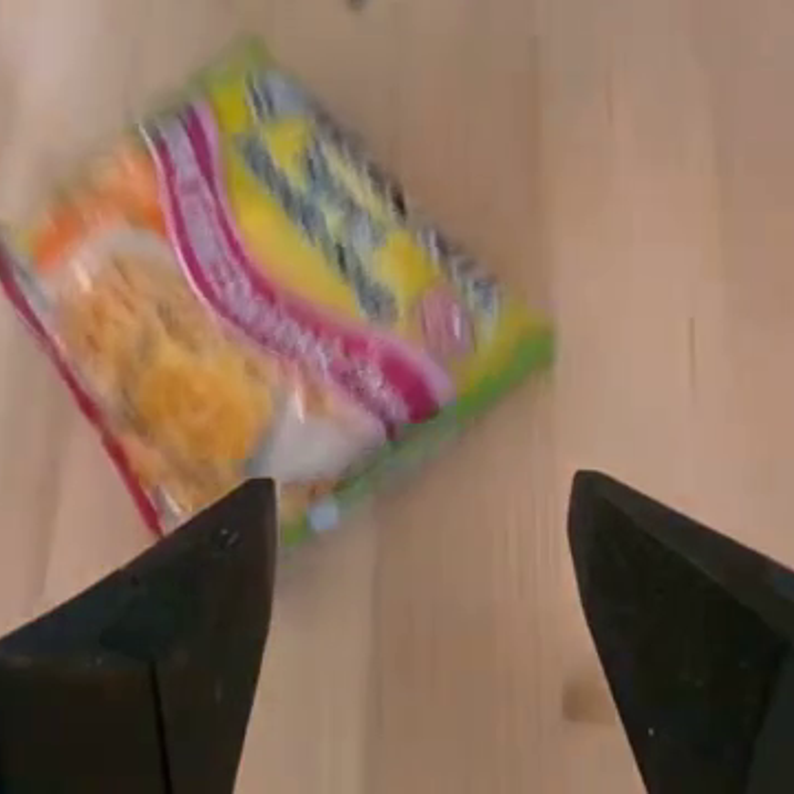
Q: Ignore everything else; how wide is the green-yellow Maruchan packet at column 285, row 338? Answer in a sentence.
A: In reality, the green-yellow Maruchan packet at column 285, row 338 is 3.9 inches wide.
